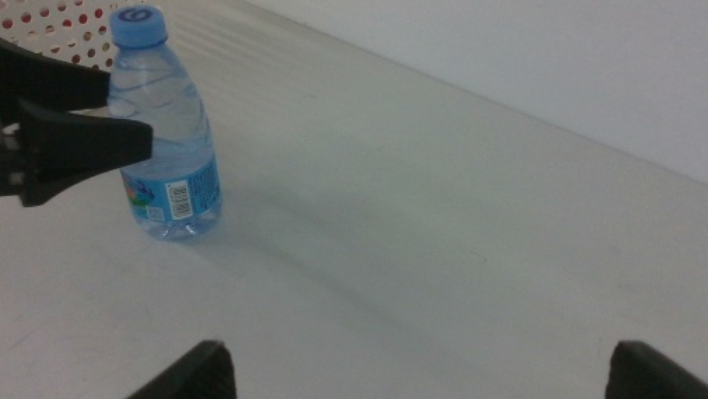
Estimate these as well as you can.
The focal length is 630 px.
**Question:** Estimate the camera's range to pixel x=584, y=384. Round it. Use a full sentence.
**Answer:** The z-distance from the camera to pixel x=584, y=384 is 0.39 m.

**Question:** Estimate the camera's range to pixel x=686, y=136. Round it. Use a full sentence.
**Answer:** The z-distance from the camera to pixel x=686, y=136 is 0.54 m.

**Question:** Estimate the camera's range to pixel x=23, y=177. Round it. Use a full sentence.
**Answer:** The z-distance from the camera to pixel x=23, y=177 is 0.33 m.

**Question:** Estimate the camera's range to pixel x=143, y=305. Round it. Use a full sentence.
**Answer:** The z-distance from the camera to pixel x=143, y=305 is 0.44 m.

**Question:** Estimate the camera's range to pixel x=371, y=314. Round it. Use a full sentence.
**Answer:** The z-distance from the camera to pixel x=371, y=314 is 0.43 m.

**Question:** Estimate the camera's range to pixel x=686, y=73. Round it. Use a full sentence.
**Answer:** The z-distance from the camera to pixel x=686, y=73 is 0.51 m.

